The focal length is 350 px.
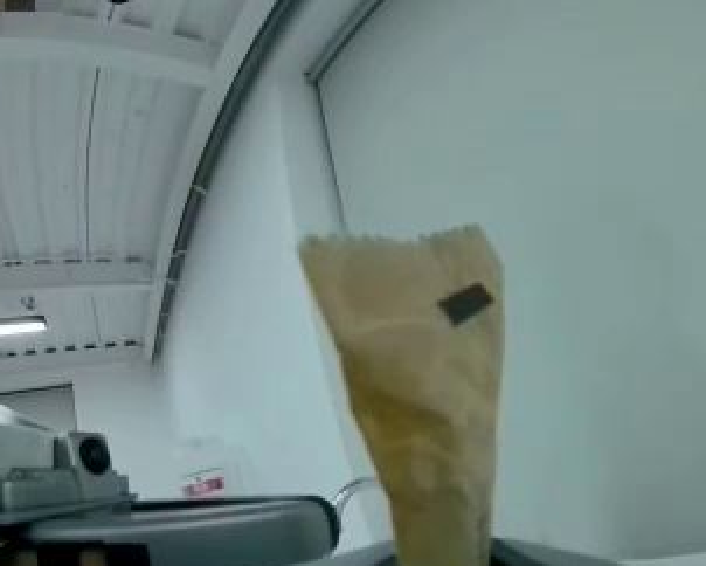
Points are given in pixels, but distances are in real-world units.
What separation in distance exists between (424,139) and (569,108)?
37.8 centimetres

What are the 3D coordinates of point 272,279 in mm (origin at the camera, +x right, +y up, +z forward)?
(-251, 14, 1172)

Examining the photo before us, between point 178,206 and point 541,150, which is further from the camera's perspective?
point 178,206

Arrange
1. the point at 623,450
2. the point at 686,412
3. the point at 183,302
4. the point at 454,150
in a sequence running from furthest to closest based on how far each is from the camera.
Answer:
the point at 183,302 → the point at 454,150 → the point at 623,450 → the point at 686,412

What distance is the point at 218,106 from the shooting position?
1603mm

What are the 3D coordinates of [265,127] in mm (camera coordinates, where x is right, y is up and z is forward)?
(-335, 564, 1355)

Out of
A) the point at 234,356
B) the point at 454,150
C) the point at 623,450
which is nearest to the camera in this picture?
the point at 623,450

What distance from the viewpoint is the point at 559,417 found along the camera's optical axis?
20.00 inches

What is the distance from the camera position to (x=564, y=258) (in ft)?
1.78

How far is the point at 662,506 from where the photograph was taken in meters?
0.33

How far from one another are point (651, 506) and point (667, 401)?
0.18 m

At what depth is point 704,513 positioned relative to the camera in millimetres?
268

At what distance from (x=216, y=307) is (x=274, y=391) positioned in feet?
2.58

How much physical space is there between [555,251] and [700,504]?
0.50 meters

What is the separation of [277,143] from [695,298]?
1.23 m

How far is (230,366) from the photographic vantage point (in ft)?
5.20

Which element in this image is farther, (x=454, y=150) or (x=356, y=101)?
(x=356, y=101)

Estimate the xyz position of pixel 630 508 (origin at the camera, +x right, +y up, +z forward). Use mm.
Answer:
(429, -359, 370)

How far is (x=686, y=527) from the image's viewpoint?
28.5 centimetres

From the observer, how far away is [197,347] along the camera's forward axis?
219.8 centimetres

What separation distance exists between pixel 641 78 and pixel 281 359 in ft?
3.63

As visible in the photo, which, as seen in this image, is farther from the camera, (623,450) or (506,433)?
(506,433)

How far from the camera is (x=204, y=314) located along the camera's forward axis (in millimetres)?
1999
